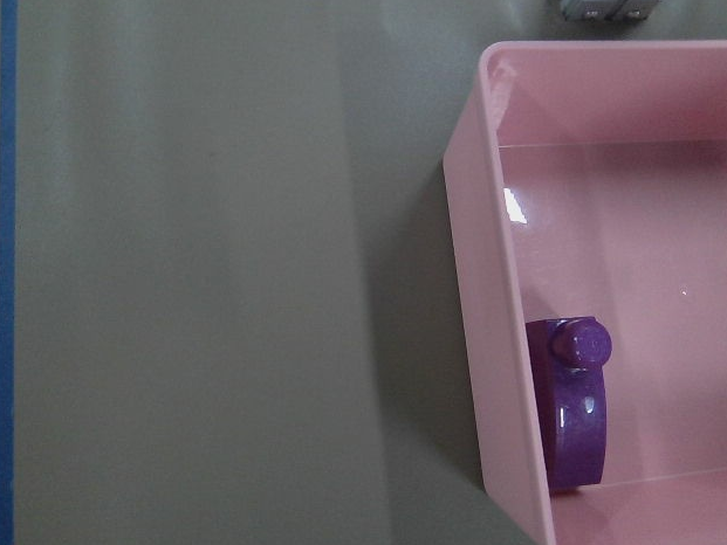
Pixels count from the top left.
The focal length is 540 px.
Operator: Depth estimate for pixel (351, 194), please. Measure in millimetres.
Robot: Looks like 347 millimetres.
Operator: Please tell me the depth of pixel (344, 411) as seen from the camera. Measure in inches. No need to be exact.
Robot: Looks like 13 inches.
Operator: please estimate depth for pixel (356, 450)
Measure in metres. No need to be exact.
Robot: Estimated at 0.32 metres.
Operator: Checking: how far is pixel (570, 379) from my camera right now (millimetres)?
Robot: Estimated at 298 millimetres.
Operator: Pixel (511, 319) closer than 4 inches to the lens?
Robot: No.
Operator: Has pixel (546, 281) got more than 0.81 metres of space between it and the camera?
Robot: No.
